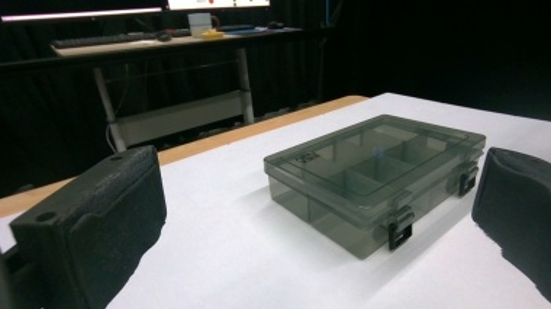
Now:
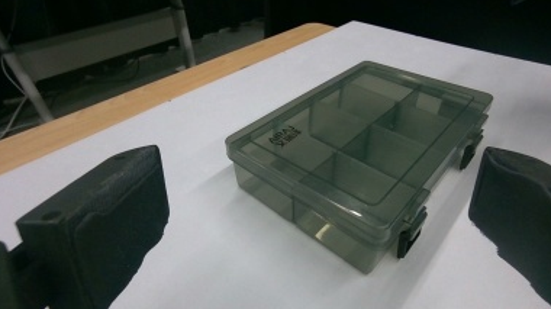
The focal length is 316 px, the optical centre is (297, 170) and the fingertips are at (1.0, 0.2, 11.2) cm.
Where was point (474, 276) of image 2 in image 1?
[455, 268]
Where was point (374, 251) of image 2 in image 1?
[364, 233]
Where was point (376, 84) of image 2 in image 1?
[390, 131]
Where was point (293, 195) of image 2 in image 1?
[308, 193]
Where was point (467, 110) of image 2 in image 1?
[458, 146]
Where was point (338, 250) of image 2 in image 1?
[343, 242]
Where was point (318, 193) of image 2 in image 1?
[325, 189]
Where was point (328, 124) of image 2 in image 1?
[347, 154]
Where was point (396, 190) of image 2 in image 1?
[382, 190]
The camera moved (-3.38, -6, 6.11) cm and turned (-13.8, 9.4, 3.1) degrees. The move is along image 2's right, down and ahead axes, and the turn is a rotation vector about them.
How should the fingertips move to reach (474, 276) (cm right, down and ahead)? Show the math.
Same point in image 1: (455, 268)
Lens distortion: small
Without the rotation = (455, 268) rotated by (13.8, -9.4, -3.1) degrees = (392, 179)
Parallax in y = 179 - 276 = -97 px
Pixels from centre = 179 - 170 = 9 px
Depth = (focal length * move down - pixels from centre * move ahead) / parallax = (316 * (-6) - 9 * 6.11) / (-97) = (-1896 - 54.99) / (-97) = -1950.99 / (-97) = 20.1 cm
Right of the camera ≈ 11.4 cm
Down from the camera ≈ 6.9 cm
From the fingertips = (right, down, depth) - fingertips = (11.4, 6.9, 20.1) - (1.0, 0.2, 11.2) = (10.4, 6.7, 8.9) cm
Would closing now pinch that exact spot? no
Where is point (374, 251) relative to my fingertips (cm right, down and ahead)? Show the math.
Same point in image 1: (364, 233)
Lens distortion: small
Without the rotation = (364, 233) rotated by (13.8, -9.4, -3.1) degrees = (311, 153)
Parallax in y = 153 - 251 = -98 px
Pixels from centre = 153 - 170 = -17 px
Depth = (focal length * move down - pixels from centre * move ahead) / parallax = (316 * (-6) - (-17) * 6.11) / (-98) = (-1896 - (-103.87)) / (-98) = -1792.13 / (-98) = 18.3 cm
Right of the camera = (x - centre x) * depth / focal length = (374 - 297) * 18.3 / 316 = 4.5 cm
Down from the camera = (y - centre y) * depth / focal length = (251 - 170) * 18.3 / 316 = 4.7 cm
From the fingertips = (right, down, depth) - fingertips = (4.5, 4.7, 18.3) - (1.0, 0.2, 11.2) = (3.5, 4.5, 7.1) cm
Would closing now pinch that exact spot? no
